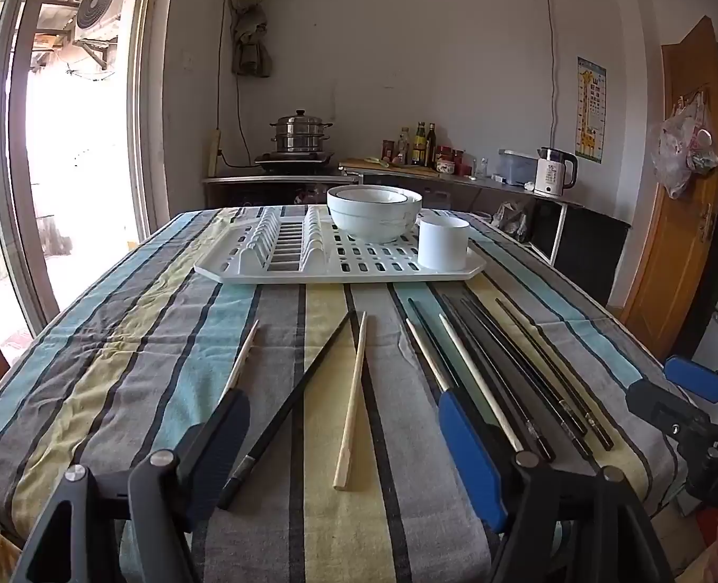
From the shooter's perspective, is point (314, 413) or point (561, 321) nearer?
point (314, 413)

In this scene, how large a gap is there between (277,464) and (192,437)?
113mm

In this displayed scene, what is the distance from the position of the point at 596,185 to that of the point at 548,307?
1.978 metres

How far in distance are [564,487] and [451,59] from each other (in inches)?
78.86

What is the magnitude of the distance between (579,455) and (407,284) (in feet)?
0.918

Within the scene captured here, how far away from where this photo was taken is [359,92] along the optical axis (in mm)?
1582

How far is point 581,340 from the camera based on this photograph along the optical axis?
12.25 inches

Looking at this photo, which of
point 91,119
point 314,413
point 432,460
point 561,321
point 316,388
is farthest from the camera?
point 91,119

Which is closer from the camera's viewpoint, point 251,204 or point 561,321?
point 561,321

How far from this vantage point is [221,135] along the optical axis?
1.429 m

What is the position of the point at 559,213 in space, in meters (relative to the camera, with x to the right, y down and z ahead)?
(1.059, -0.421, 1.447)

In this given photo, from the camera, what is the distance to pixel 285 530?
0.432ft

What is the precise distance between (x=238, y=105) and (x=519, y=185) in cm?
159.6

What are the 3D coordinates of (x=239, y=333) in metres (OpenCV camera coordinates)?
(-0.112, 0.039, 0.289)

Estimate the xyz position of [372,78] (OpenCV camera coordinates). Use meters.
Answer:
(0.091, -1.191, 1.540)

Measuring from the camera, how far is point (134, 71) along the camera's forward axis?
0.837m

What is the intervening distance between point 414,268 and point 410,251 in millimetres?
69

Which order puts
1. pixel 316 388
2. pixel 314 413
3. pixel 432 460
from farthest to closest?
pixel 316 388 > pixel 314 413 > pixel 432 460

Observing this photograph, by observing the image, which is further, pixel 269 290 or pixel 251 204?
pixel 251 204

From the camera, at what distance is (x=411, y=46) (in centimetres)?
143.5

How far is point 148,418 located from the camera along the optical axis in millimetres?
184

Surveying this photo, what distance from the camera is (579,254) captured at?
1.658 metres

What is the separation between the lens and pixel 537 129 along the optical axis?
155.5 cm
